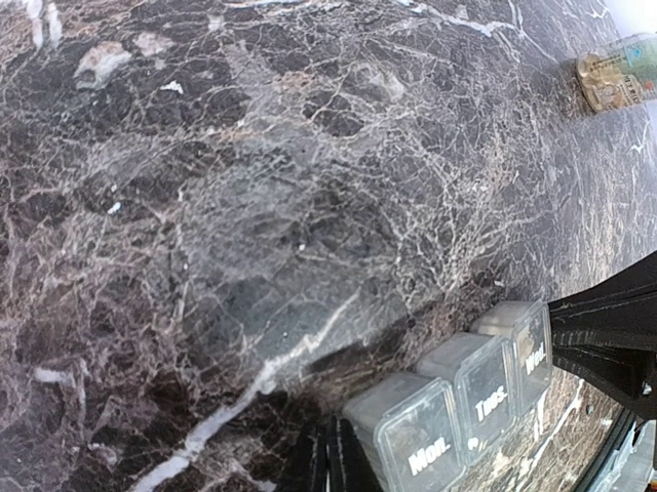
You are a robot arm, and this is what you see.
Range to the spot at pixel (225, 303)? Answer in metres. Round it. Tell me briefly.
The distance between the lens and the spot at pixel (225, 303) is 0.09 metres.
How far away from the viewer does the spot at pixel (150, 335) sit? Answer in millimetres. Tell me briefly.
The camera sees the spot at pixel (150, 335) at a depth of 78 millimetres.
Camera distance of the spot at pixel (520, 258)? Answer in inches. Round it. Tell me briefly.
Measured from the camera, the spot at pixel (520, 258) is 6 inches away.
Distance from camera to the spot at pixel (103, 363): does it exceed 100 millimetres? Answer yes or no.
No.
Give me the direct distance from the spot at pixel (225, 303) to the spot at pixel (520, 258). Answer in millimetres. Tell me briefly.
Straight-line distance, the spot at pixel (225, 303) to the spot at pixel (520, 258): 126 millimetres.
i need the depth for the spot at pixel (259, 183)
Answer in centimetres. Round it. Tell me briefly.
Seen from the camera, the spot at pixel (259, 183) lies at a depth of 9 centimetres.
